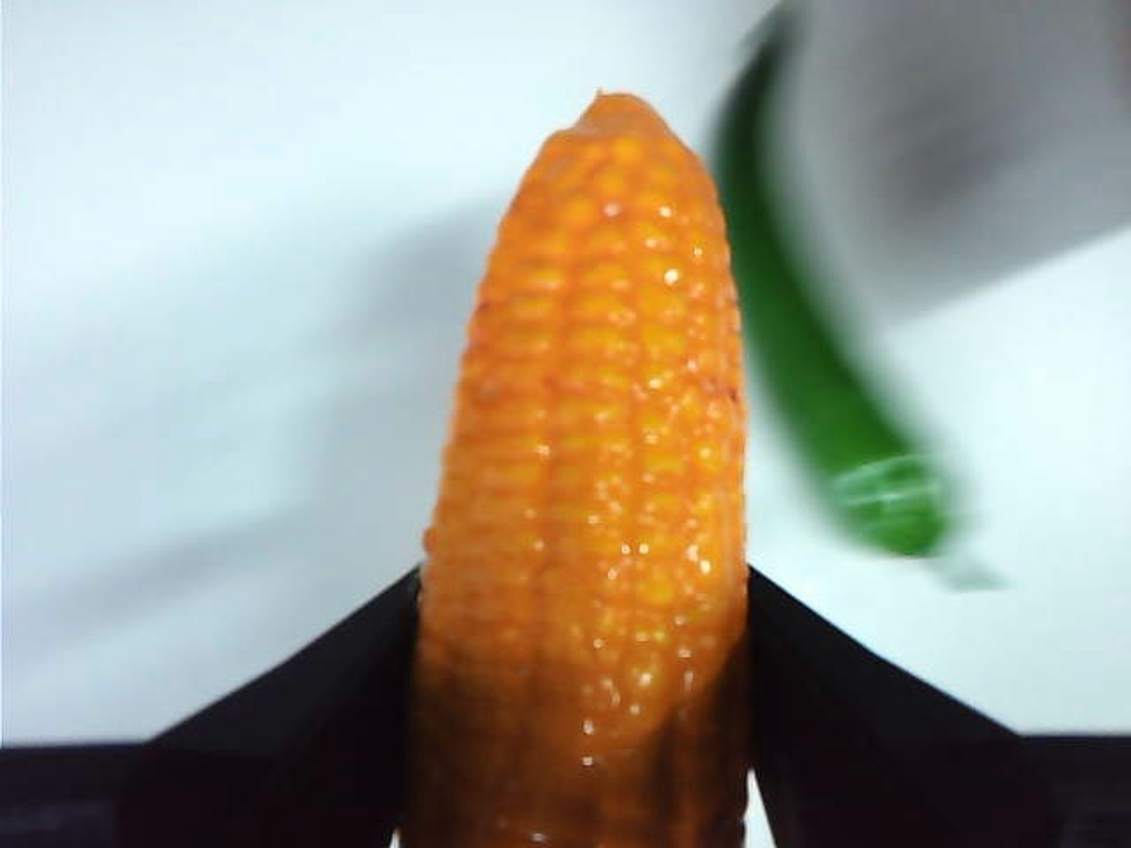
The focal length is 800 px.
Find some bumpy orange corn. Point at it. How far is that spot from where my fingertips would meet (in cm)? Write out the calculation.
Where the fingertips would meet: pixel (578, 587), depth ≈ 13.3 cm
Bumpy orange corn: pixel (578, 698), depth ≈ 9.2 cm
Ahead = object depth - fingertip depth = 9.2 - 13.3 = -4.1 cm
Right of the fingertips ≈ 0.0 cm
Down from the fingertips ≈ 0.4 cm
Total distance = √(ahead² + right² + down²) = √((-4.1)² + 0.0² + 0.4²) = 4.1 cm
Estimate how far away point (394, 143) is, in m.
0.226
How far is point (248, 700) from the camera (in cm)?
8.7
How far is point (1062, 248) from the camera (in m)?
0.247
